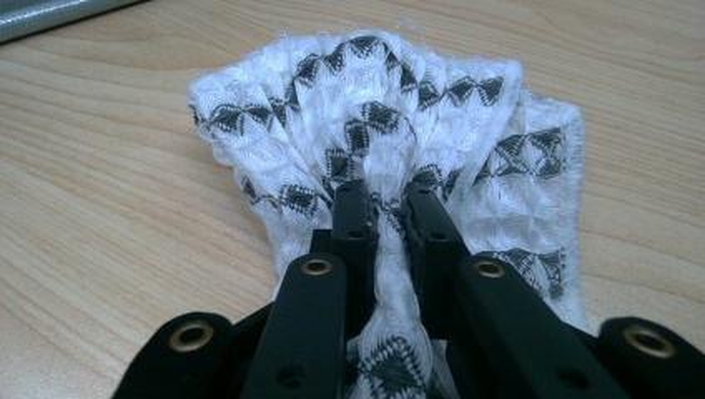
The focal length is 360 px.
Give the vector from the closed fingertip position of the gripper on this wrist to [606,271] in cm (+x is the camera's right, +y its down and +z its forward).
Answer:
(7.2, 1.5, 0.2)

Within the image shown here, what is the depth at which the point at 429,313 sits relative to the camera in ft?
0.25

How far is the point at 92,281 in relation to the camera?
110 millimetres

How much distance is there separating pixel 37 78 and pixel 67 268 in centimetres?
9.5

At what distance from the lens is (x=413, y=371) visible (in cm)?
6.9

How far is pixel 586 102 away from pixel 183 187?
0.16 m

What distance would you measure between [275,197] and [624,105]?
0.496 feet

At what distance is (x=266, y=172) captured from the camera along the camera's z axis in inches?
3.66

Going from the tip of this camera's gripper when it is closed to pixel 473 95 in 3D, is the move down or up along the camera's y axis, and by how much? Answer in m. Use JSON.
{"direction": "up", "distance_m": 0.037}

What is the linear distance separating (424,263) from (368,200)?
22 millimetres

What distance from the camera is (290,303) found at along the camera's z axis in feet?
0.20

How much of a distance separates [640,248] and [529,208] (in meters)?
0.06

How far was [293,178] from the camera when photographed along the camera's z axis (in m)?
0.09

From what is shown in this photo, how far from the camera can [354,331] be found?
0.249 ft

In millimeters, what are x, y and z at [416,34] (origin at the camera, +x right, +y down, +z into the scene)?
(31, -79, 170)

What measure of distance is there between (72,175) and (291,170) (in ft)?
0.30

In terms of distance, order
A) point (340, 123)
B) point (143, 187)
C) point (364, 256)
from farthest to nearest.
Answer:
point (143, 187) → point (340, 123) → point (364, 256)

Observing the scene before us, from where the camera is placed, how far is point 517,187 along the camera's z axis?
88 mm

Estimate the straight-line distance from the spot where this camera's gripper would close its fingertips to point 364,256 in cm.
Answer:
3.9

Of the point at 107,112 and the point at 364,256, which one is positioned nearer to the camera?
the point at 364,256

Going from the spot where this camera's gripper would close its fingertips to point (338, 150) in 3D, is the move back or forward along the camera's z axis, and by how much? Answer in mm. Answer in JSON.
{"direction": "back", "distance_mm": 18}

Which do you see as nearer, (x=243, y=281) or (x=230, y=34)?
(x=243, y=281)

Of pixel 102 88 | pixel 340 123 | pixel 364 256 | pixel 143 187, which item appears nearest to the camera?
pixel 364 256

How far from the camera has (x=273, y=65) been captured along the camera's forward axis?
0.11 metres

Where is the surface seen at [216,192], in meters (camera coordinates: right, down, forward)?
(-0.047, -0.003, 0.126)

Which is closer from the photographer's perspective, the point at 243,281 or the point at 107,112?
the point at 243,281

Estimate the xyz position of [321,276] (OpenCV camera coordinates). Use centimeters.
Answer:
(-0.5, 1.4, 6.6)
